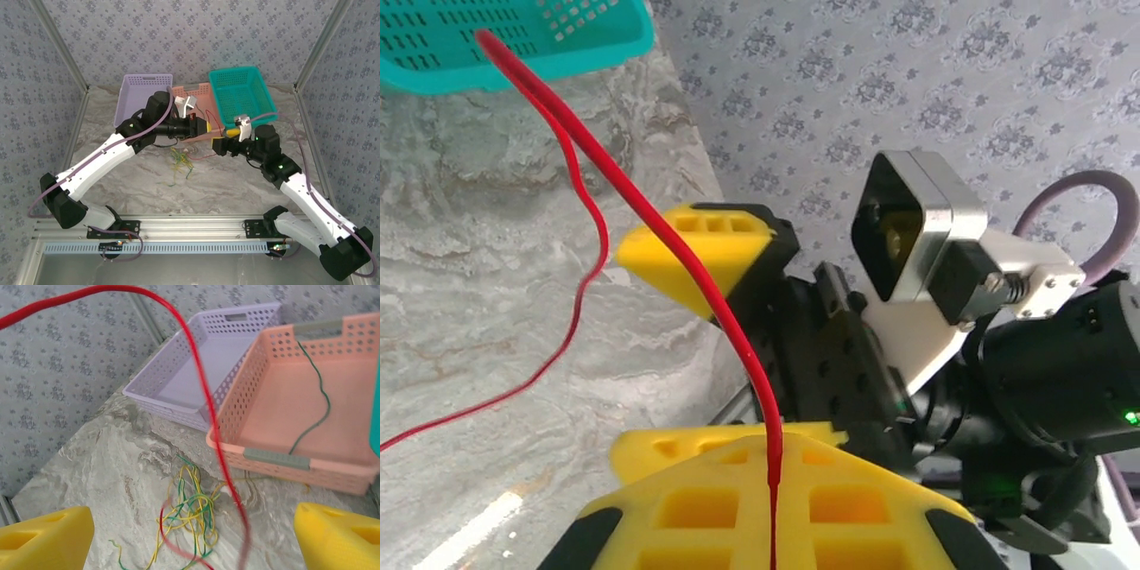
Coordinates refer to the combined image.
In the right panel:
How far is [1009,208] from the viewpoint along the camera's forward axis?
0.563 metres

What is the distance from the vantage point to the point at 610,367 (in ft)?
1.477

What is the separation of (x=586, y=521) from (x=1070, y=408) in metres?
0.186

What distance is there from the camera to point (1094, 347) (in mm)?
171

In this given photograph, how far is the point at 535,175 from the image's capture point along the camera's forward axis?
0.422m

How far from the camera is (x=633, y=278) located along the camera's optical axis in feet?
1.629

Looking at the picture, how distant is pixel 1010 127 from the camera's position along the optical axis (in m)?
0.532

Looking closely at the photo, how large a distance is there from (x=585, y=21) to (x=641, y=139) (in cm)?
13.6

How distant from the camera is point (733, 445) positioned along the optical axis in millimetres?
83

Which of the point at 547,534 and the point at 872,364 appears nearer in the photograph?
the point at 872,364

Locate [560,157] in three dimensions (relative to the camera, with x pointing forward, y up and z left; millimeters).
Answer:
(447, 124, 199)

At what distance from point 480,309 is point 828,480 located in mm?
372

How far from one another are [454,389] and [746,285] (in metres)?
0.260

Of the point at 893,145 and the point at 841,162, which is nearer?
the point at 893,145

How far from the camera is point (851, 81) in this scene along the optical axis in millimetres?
593

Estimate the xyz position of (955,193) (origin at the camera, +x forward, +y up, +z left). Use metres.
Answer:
(0.147, 0.029, -0.060)

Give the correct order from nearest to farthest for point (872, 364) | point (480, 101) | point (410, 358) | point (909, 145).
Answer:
point (872, 364), point (410, 358), point (480, 101), point (909, 145)
